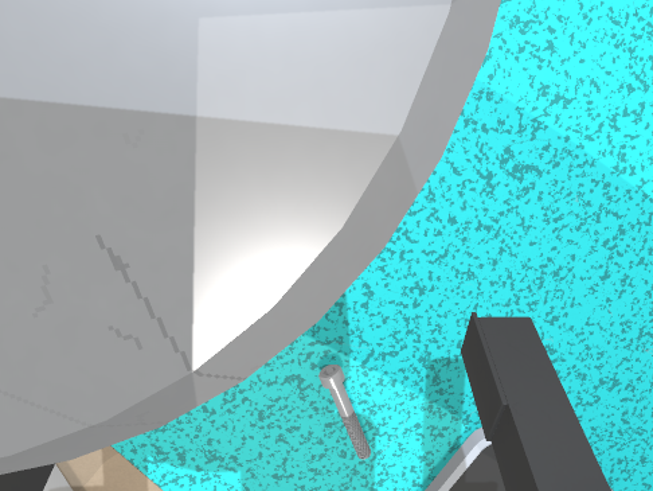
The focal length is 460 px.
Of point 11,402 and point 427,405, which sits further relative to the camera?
point 427,405

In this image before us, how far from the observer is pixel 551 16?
0.418 feet

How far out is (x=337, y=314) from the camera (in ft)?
0.479

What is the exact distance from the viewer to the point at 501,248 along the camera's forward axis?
0.145 metres

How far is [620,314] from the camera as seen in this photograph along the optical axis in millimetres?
157

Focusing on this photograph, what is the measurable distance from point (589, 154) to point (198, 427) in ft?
0.499

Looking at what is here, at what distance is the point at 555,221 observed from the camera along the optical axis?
0.145 metres

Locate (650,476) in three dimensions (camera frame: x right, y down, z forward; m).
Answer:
(0.128, 0.091, 0.179)

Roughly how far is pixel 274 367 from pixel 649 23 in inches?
5.97

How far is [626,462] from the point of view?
17.6 cm

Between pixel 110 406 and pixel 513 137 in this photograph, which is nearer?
pixel 110 406

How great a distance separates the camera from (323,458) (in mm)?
161

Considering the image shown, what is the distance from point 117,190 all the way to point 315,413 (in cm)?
14.6

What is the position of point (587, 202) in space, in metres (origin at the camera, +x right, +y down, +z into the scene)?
(0.083, -0.014, 0.144)

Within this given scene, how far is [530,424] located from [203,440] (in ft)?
0.361

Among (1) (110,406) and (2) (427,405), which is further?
(2) (427,405)

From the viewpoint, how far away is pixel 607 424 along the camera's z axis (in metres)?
0.170

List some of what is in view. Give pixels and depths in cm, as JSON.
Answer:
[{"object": "can", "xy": [194, 186], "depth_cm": 2.3}, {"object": "bolt", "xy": [345, 408], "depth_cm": 14.9}]
